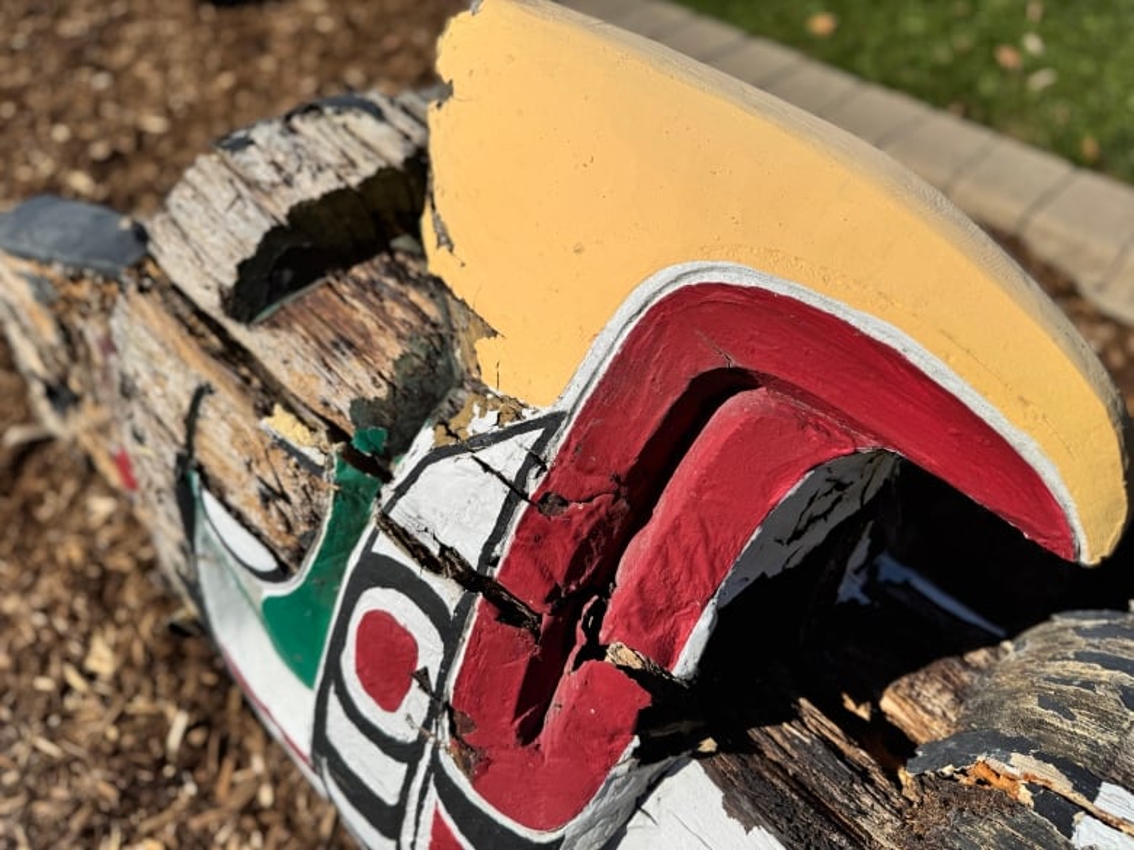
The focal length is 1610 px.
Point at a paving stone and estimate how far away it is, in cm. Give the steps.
Pixel: (1008, 183)
Edge pixels: (954, 202), (1064, 160)
Size in the image = sqrt((1064 - 954)^2 + (202 - 160)^2) = 118 px
Real size: about 21.2 cm
Distance = focal length * real size / size in the image = 1610 * 21.2 / 118 = 289.3 cm
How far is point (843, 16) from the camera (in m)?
3.401
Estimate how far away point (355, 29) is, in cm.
339.2
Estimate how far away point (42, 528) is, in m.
2.348
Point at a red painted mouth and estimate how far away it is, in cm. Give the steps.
Pixel: (688, 515)
Edge pixels: (461, 737), (875, 340)
Size in the image = sqrt((875 - 461)^2 + (737 - 340)^2) = 574 px
Real size: about 49.8 cm
Distance = focal length * real size / size in the image = 1610 * 49.8 / 574 = 139.7 cm
